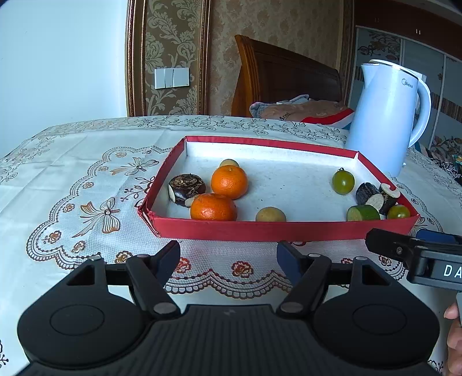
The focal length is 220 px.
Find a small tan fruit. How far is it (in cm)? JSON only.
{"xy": [267, 214], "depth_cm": 20.0}
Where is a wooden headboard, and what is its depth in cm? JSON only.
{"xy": [273, 73], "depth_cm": 120.2}
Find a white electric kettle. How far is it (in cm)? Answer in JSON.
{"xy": [382, 132], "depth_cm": 33.4}
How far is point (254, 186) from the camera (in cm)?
28.4
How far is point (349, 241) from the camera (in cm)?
20.4
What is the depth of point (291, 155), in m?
0.347
